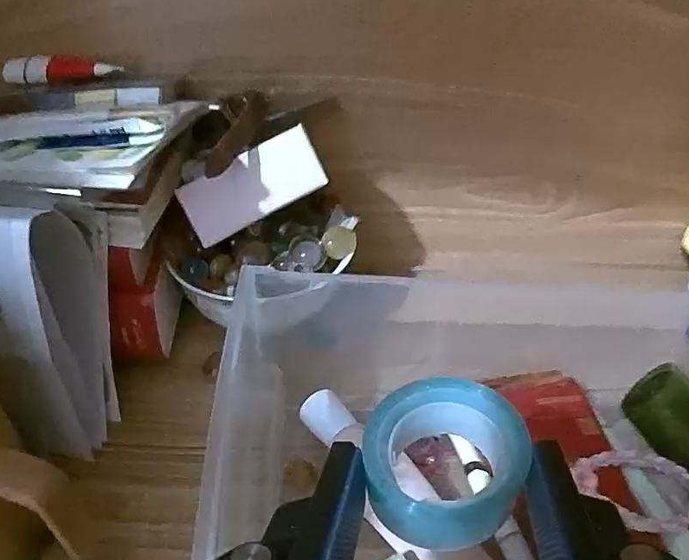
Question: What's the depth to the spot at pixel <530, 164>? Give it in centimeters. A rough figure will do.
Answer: 35 cm.

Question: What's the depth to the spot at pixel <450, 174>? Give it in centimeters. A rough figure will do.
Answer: 35 cm.

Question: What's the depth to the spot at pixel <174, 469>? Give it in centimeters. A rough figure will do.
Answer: 24 cm.

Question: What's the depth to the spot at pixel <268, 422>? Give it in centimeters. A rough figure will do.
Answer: 25 cm.

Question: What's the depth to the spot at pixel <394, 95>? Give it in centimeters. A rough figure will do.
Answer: 31 cm.

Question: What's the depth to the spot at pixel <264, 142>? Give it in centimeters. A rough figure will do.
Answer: 26 cm.

